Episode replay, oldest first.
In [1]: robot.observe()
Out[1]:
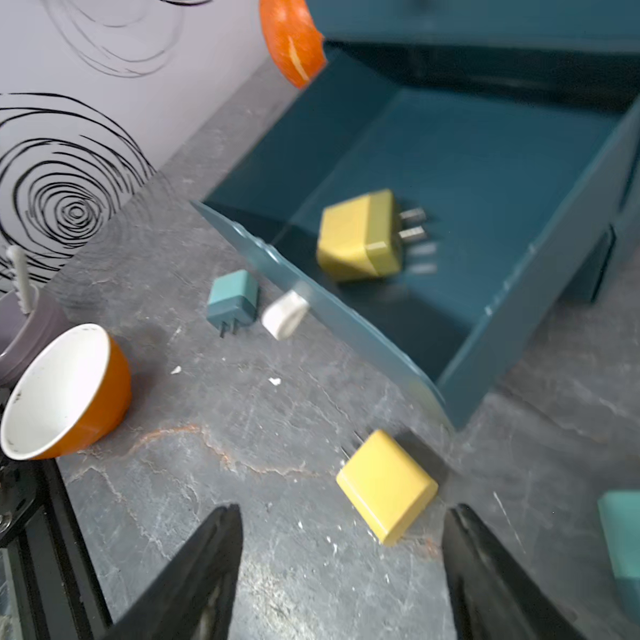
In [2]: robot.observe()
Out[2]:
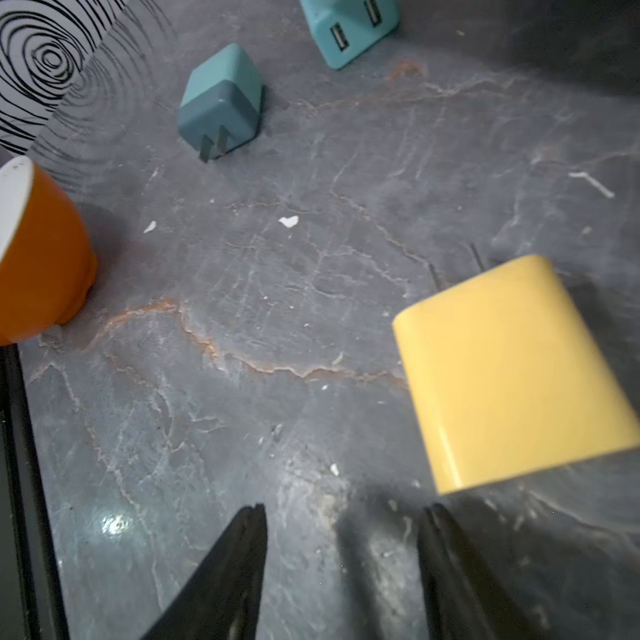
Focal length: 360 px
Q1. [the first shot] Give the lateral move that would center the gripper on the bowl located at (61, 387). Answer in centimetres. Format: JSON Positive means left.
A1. {"left_cm": 27.7}

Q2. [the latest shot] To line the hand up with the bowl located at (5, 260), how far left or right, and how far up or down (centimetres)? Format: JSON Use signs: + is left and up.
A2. {"left_cm": 17.1, "up_cm": 3.1}

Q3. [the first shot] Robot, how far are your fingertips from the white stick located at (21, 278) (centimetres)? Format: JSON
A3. {"result_cm": 40.8}

